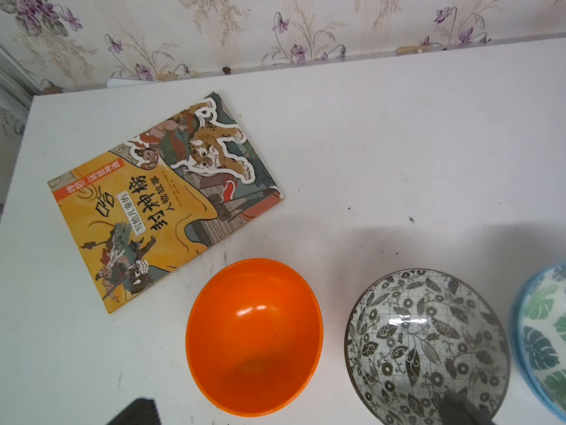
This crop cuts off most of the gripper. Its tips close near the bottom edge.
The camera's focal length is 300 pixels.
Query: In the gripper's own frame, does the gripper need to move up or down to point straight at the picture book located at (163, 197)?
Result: down
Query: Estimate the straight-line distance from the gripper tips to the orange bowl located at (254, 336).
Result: 198 mm
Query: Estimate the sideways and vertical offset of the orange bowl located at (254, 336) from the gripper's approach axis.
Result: 42 mm left, 117 mm down
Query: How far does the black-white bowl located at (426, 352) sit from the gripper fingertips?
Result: 213 mm
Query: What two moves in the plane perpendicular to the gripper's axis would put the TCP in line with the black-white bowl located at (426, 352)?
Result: 113 mm right, 118 mm down
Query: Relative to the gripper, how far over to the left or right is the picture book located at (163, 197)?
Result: 163 mm left
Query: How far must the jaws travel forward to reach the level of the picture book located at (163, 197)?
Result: 283 mm
